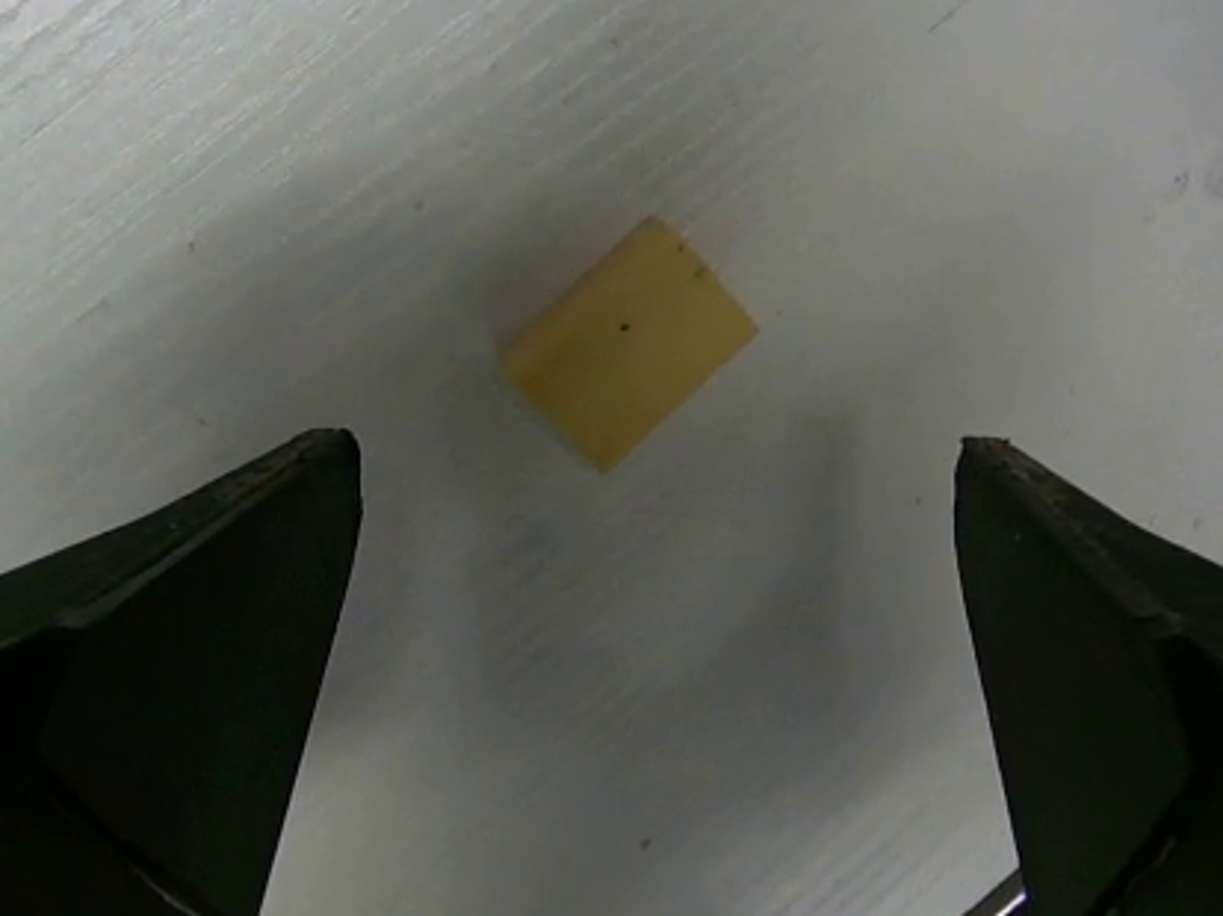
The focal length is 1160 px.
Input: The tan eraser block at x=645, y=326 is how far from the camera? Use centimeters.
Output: 16.7cm
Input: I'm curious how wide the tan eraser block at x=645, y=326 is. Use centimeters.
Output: 3.1cm
